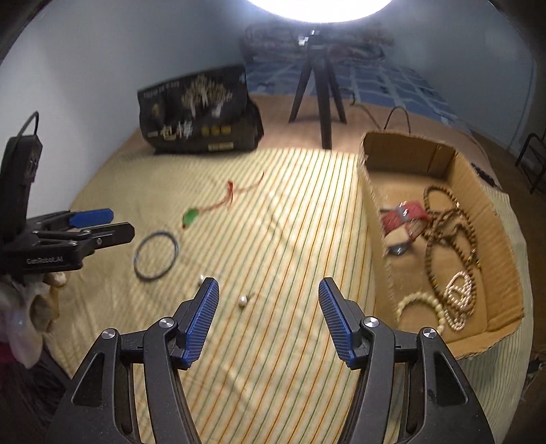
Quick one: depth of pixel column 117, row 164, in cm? It's 39.5 cm away.
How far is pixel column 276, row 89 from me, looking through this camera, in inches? It's roughly 20.9 in from the lens.
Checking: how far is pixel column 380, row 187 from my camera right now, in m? Its depth is about 0.244 m.
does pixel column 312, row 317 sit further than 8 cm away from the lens yes
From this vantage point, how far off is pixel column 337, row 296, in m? 0.095 m from the camera.
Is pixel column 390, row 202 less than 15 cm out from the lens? no
